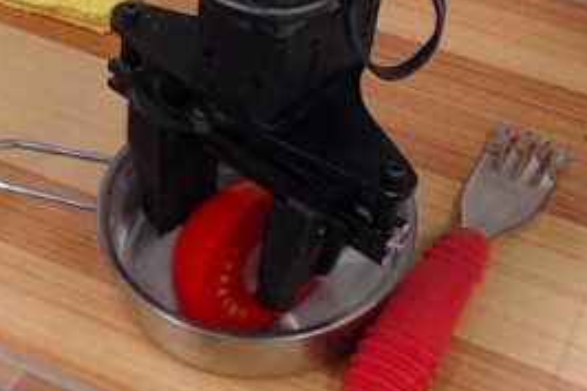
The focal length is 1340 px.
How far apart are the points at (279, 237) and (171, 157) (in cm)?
4.5
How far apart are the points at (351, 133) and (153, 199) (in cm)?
7.6
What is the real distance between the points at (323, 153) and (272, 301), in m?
0.060
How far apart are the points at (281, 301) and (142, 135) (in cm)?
6.2
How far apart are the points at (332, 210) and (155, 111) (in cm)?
6.0
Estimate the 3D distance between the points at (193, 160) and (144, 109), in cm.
3.1
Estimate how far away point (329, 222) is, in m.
0.356
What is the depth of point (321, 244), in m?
0.359
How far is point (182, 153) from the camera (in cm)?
39.9
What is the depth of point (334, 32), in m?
0.349
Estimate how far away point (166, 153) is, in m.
0.388
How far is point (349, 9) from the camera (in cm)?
34.9
